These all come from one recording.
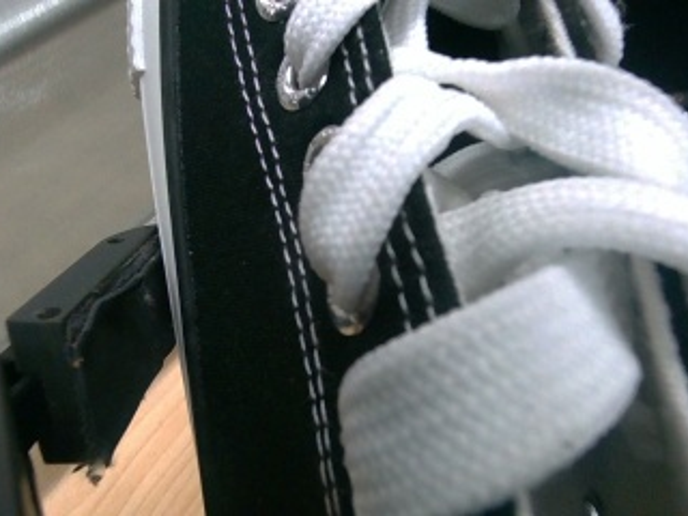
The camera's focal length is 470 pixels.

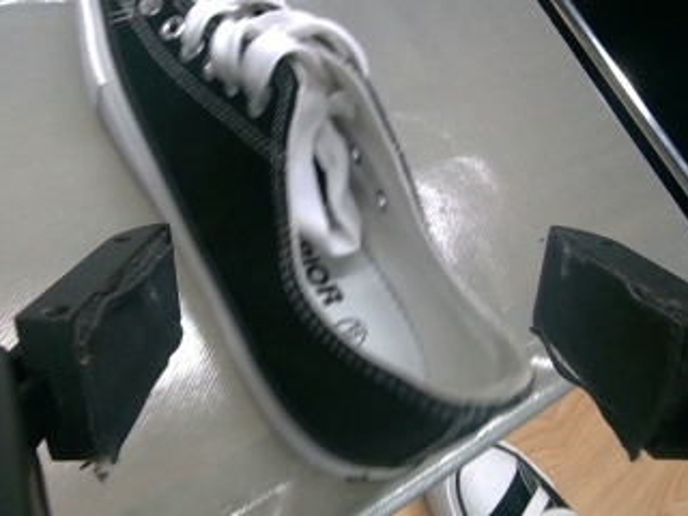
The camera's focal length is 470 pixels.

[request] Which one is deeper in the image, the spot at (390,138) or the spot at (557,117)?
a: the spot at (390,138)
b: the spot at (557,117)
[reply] b
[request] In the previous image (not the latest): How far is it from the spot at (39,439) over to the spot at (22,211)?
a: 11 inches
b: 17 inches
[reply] a
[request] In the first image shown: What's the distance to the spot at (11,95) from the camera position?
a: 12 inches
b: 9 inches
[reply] a
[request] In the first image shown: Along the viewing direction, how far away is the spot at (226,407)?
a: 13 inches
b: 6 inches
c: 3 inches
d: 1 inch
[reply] c
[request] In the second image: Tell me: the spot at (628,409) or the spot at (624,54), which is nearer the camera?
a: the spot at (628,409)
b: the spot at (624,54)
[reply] a
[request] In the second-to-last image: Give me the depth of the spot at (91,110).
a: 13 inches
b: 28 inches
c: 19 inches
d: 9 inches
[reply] a
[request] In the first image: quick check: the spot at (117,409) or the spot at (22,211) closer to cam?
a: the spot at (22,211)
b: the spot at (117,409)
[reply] b
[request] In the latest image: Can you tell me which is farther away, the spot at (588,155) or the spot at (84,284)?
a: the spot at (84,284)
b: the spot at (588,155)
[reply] b
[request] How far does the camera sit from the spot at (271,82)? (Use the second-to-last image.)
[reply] 3 inches
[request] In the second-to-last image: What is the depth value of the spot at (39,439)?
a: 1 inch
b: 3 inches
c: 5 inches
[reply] b
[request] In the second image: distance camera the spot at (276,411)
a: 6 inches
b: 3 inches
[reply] a
